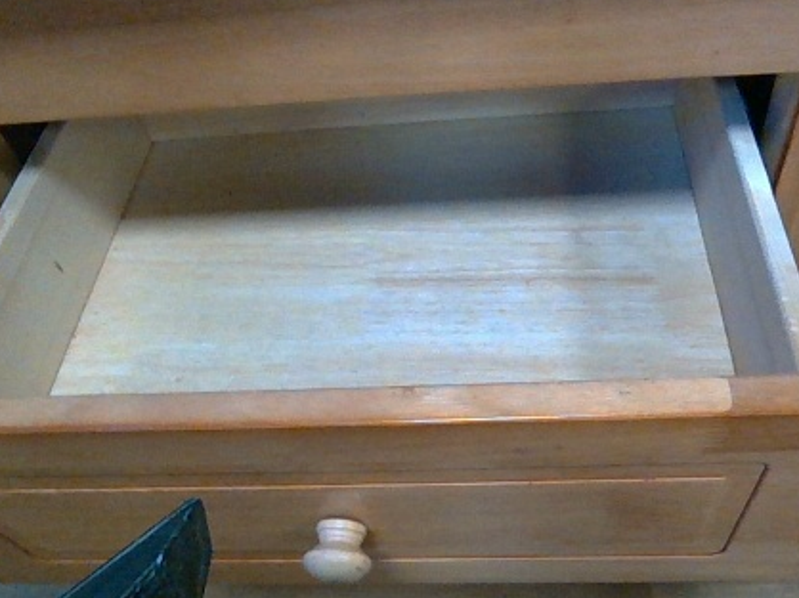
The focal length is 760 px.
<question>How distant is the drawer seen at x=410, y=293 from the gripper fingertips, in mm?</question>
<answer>It measures 294mm.</answer>
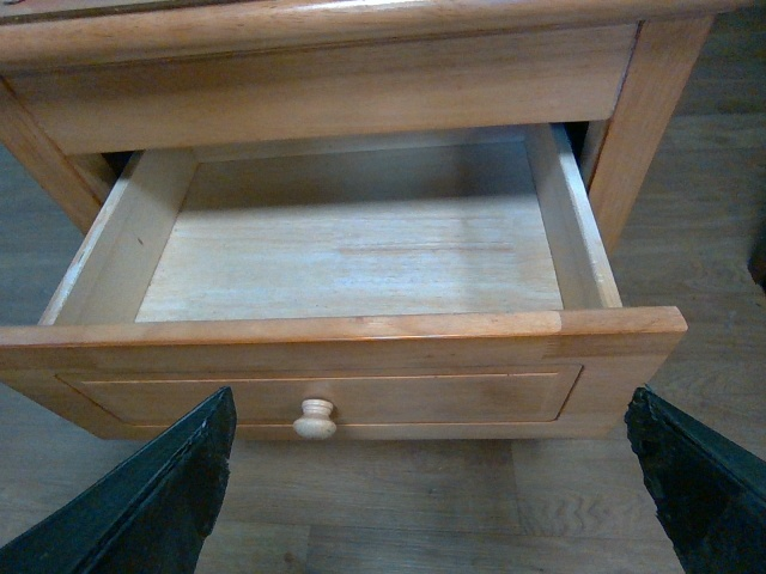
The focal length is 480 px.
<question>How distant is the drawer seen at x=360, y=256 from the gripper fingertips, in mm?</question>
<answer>It measures 296mm.</answer>
